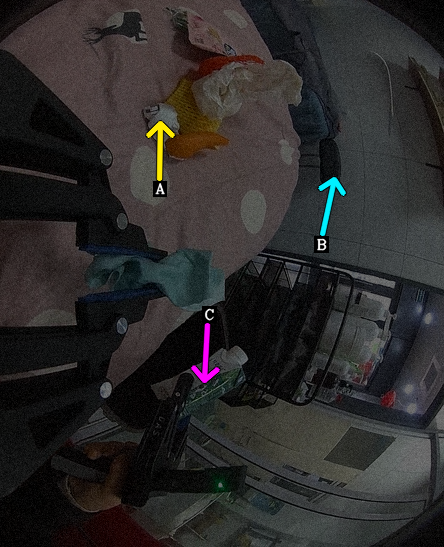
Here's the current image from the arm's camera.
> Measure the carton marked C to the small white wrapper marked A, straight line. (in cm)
30.0
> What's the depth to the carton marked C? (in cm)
23.5
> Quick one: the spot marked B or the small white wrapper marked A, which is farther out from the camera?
spot marked B
